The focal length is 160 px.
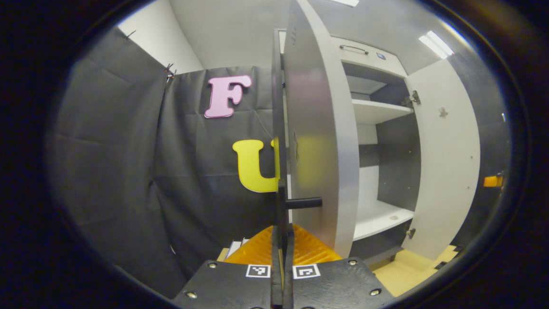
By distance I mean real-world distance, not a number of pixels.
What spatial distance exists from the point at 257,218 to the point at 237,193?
0.159 metres

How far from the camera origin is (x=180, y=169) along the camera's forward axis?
0.638m

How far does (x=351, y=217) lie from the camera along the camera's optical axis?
9.7cm

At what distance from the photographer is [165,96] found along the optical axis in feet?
2.122

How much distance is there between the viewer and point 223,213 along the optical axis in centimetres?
63.5

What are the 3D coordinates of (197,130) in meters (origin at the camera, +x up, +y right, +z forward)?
(0.124, -0.366, 0.652)

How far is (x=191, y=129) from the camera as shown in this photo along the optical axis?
0.663 m

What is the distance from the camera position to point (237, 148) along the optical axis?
2.148 ft

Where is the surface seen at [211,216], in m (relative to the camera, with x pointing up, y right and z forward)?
(-0.337, -0.303, 0.633)

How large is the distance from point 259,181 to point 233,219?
0.246m

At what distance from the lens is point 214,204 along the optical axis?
0.636 m

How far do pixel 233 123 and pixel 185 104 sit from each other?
0.306 meters

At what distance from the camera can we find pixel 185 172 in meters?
0.641

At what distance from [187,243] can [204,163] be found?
537 mm

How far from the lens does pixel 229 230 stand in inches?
24.68

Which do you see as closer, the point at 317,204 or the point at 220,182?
the point at 317,204

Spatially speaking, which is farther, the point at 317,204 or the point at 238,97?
the point at 238,97

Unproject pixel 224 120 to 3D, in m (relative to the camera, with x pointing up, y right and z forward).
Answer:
(0.180, -0.237, 0.674)

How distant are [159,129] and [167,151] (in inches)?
5.87

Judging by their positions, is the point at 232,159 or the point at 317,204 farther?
the point at 232,159

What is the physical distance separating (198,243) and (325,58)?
0.925 metres
